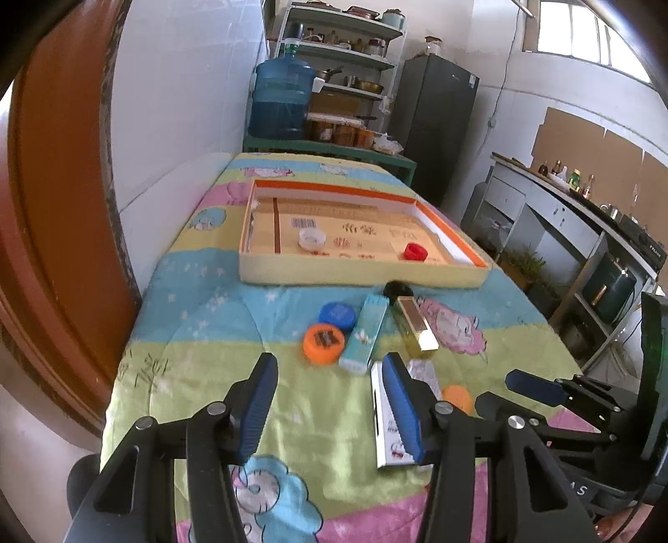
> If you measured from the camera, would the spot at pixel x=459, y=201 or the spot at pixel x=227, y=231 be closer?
the spot at pixel x=227, y=231
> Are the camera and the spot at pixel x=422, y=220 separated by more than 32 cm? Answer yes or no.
yes
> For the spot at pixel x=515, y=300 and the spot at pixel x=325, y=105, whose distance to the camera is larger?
the spot at pixel x=325, y=105
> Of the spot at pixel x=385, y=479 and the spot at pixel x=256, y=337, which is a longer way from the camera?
the spot at pixel x=256, y=337
